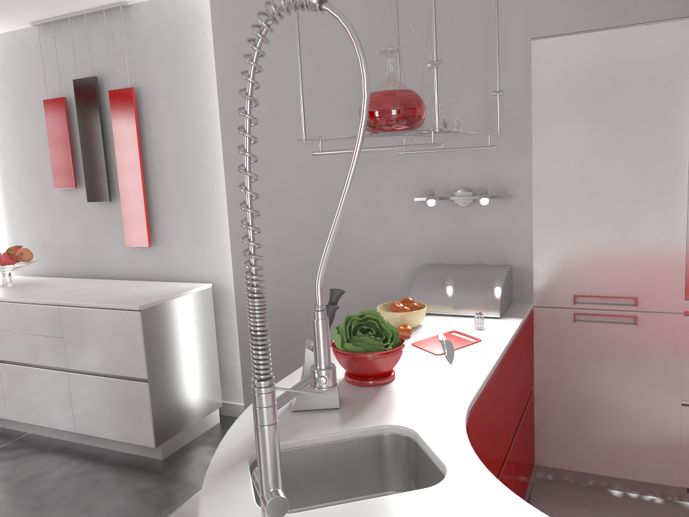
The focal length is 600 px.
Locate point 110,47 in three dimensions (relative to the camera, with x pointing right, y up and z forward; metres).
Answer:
(-1.48, 1.34, 3.79)

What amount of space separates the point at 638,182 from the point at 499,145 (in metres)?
0.59

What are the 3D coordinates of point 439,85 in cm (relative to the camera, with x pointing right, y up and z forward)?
(44, 79, 274)

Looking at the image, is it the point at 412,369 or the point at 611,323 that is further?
the point at 611,323

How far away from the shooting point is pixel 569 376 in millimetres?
2701

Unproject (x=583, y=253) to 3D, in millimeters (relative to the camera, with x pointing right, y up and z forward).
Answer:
(1039, 22, 2592)

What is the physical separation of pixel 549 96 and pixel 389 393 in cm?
155

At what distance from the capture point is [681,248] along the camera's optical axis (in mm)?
2430

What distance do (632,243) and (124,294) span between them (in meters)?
2.68

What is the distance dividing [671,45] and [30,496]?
3.55 m

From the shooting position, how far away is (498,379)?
6.55 feet

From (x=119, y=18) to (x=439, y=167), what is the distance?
2.33 meters

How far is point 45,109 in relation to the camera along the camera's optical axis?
4.04 m

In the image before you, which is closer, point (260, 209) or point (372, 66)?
point (372, 66)

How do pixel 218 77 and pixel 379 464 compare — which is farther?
pixel 218 77

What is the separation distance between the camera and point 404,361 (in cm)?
201

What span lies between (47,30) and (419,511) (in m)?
4.09

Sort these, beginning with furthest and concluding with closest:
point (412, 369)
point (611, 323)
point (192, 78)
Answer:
point (192, 78), point (611, 323), point (412, 369)

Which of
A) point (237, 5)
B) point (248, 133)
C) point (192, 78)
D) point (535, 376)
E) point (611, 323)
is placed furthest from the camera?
point (192, 78)

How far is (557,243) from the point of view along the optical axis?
8.63ft

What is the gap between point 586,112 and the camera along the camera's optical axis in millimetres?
2500

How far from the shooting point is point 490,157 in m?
2.70

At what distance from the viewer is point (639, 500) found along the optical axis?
2.66 m
